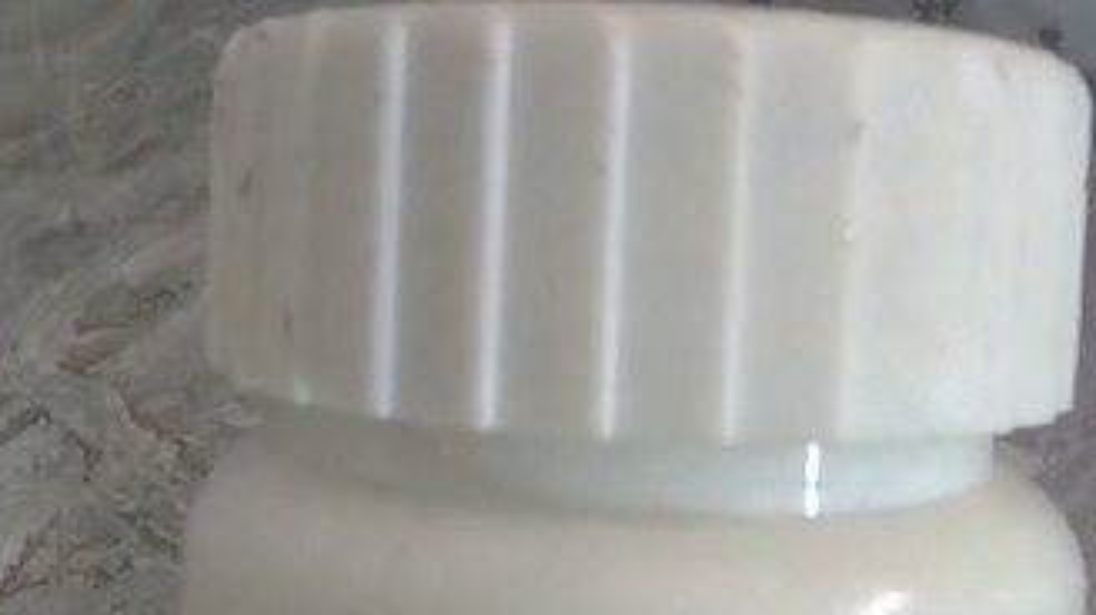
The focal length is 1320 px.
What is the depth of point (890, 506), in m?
0.051
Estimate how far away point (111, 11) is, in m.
0.555
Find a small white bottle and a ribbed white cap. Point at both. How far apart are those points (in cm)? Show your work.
Small white bottle: at (633, 609), depth ~ 4.6 cm
Ribbed white cap: at (573, 218), depth ~ 4.6 cm
Offset in the image plane ~ 1.4 cm
Depth offset = 4.6 - 4.6 = 0.0 cm
Straight-line distance = sqrt(offset in the image plane**2 + depth offset**2) = sqrt(1.4**2 + 0.0**2) = 1.4 cm
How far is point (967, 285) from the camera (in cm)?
5.0
